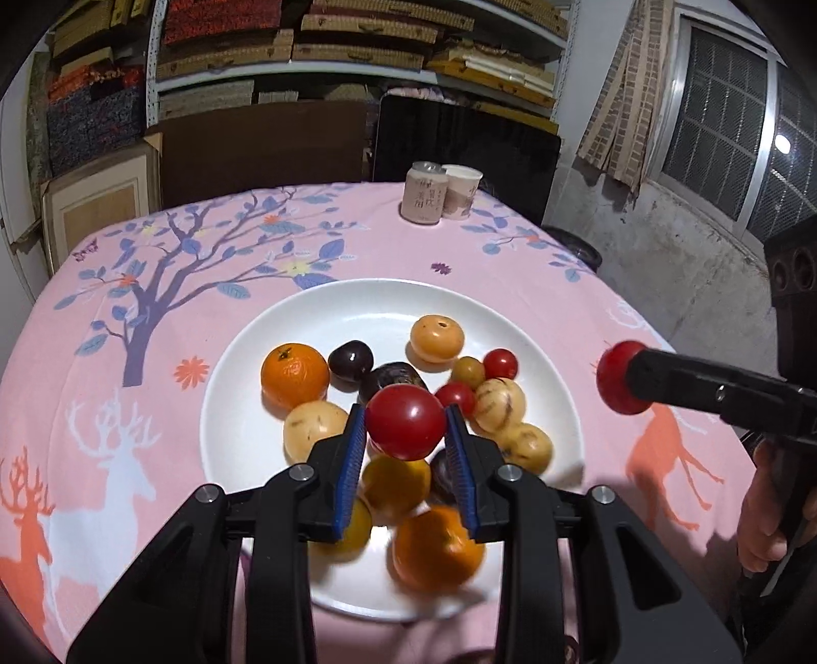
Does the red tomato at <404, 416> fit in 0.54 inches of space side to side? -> nope
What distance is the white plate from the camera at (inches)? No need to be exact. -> 7 inches
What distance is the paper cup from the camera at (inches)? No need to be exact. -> 18 inches
